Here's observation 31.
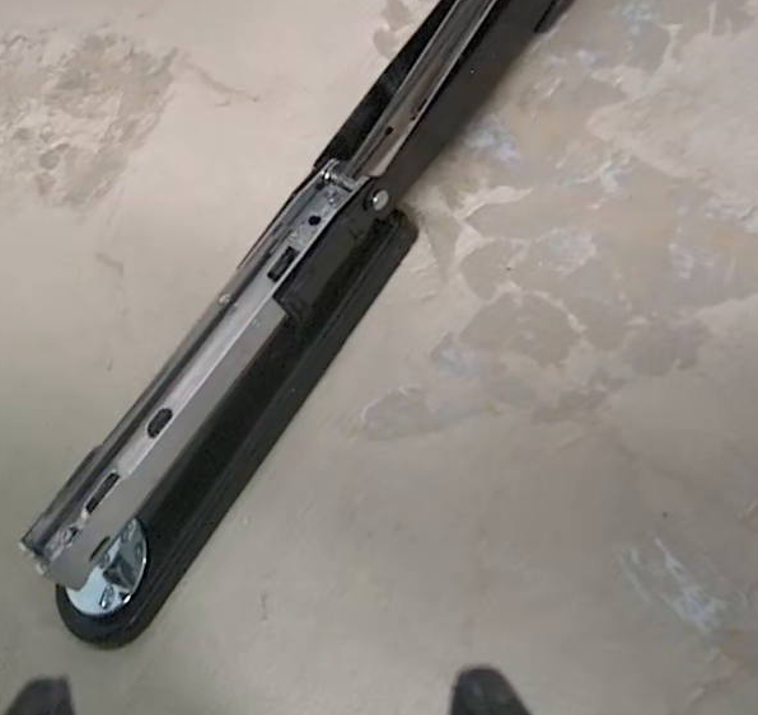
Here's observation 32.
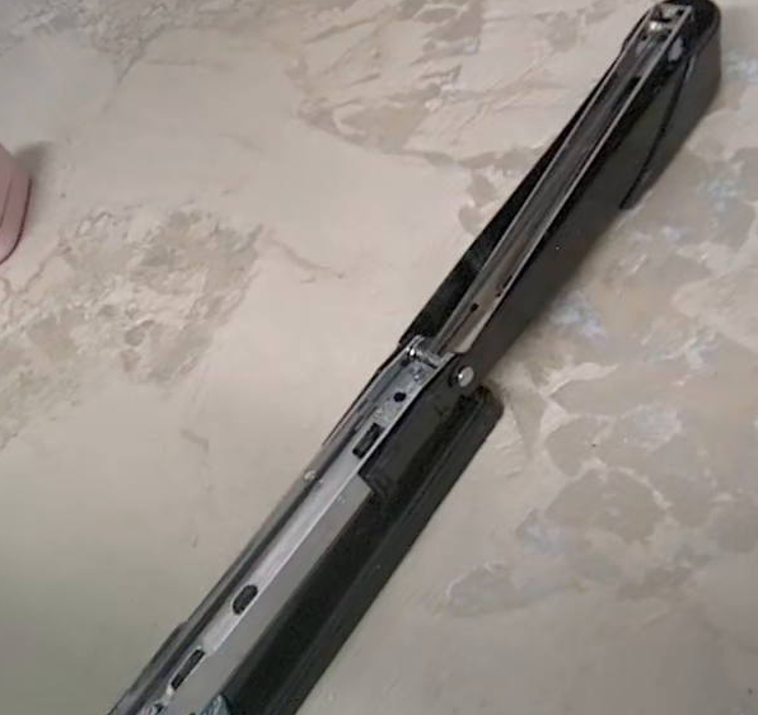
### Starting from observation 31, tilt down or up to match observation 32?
up

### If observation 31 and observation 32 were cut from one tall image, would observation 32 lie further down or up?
up

